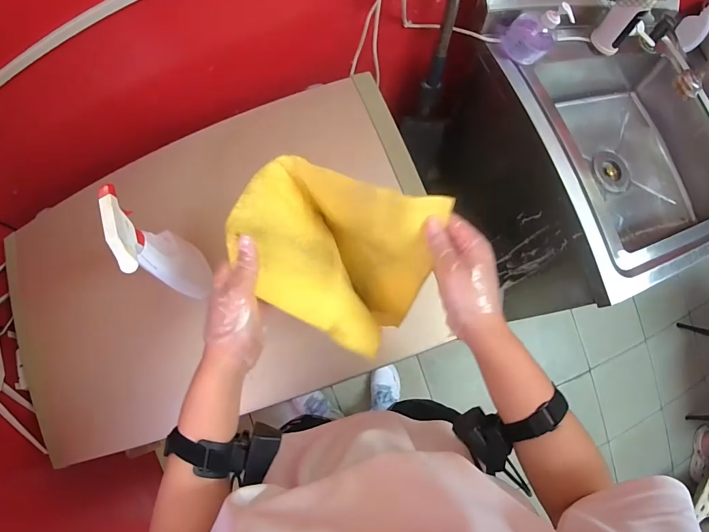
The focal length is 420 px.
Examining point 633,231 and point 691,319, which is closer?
point 633,231

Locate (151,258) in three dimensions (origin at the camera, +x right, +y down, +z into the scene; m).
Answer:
(-0.230, -0.012, 0.436)

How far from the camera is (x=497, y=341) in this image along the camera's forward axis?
340 millimetres

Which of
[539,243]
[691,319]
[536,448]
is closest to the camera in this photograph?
[536,448]

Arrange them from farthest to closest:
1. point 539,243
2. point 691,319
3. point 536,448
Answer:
point 691,319 → point 539,243 → point 536,448

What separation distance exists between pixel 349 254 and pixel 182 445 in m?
0.258

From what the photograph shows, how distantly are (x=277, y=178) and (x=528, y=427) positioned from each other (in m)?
0.319

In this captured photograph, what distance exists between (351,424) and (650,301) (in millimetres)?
1427

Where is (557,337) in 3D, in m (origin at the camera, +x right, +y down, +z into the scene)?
(0.713, 0.237, 1.334)

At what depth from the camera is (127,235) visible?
1.272ft

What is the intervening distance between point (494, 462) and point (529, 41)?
68.3 centimetres

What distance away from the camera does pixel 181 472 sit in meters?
0.313

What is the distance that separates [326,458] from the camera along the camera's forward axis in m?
0.422

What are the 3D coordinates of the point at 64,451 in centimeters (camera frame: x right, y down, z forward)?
(-51.9, 31.6, 55.8)

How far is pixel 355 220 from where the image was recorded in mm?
392

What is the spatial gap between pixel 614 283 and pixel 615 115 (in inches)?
21.74

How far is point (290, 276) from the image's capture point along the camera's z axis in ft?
1.266

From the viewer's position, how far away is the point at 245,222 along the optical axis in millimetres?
361

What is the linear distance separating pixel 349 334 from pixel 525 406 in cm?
18.4

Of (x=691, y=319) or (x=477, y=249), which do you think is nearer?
(x=477, y=249)

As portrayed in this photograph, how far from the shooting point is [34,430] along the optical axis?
57.9 cm

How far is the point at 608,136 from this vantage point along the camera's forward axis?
2.867 feet

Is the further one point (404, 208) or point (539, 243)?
point (539, 243)
